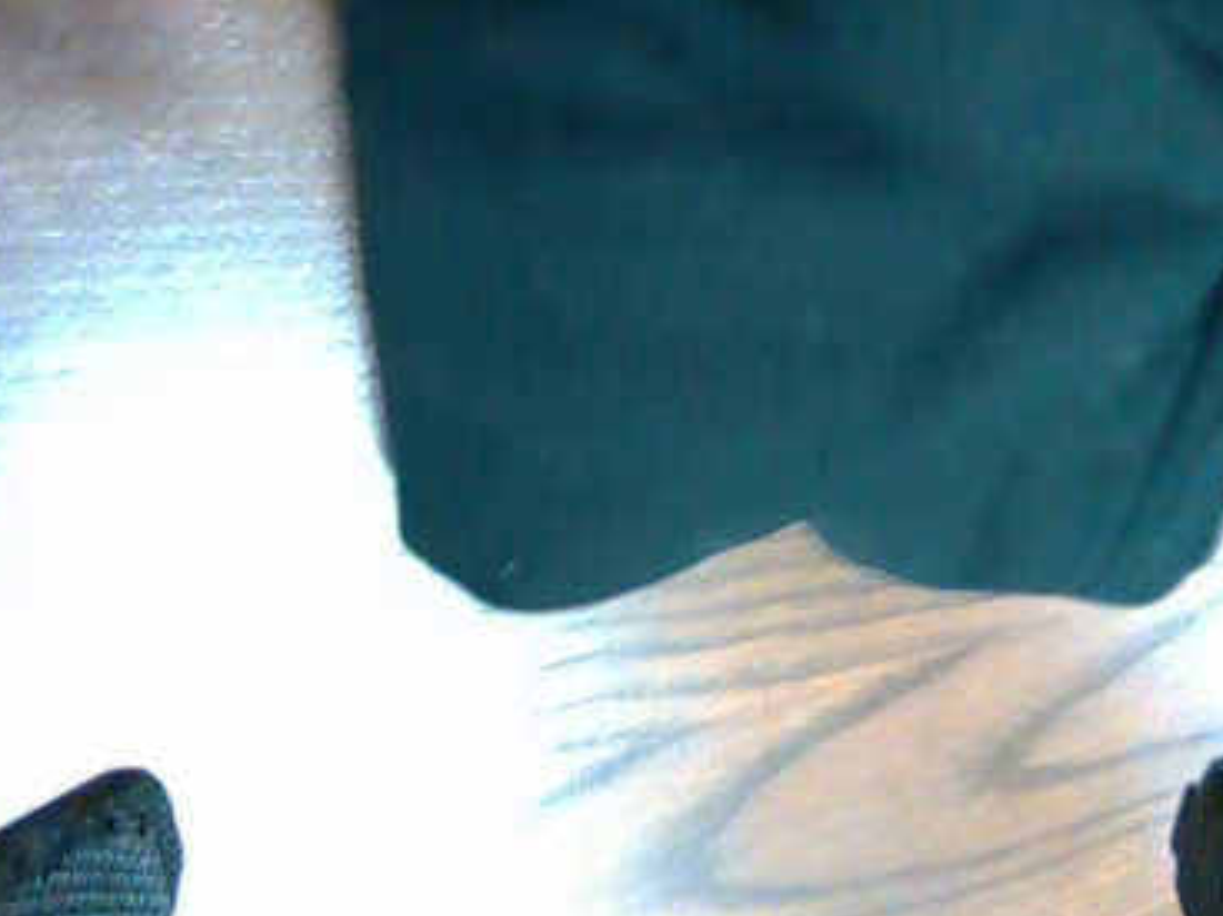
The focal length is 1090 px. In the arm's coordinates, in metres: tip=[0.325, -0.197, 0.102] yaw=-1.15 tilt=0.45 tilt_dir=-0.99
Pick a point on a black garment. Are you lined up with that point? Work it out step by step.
Black garment: pixel (914, 151)
Where the gripper would land: (401, 413)
Offset right in the image ≈ 0.086 m
Offset up in the image ≈ 0.043 m
Image right, in the arm's axes = (cos(yaw), sin(yaw)) = (cos(-1.15), sin(-1.15)) = (0.408, -0.913)
Image up, in the arm's axes = (-sin(yaw), cos(yaw)) = (0.913, 0.408)
Move = offset right × image right + offset up × image up = 0.086 × (0.408, -0.913) + 0.043 × (0.913, 0.408) = (0.074, -0.061) m
Goal = tip + move = (0.325, -0.197) + (0.074, -0.061) = (0.399, -0.258) m
Distance to move = √(0.074² + (-0.061)²) = 0.096 m
Lined up (within 0.02 m)? 0.096 ≥ 0.02, so no
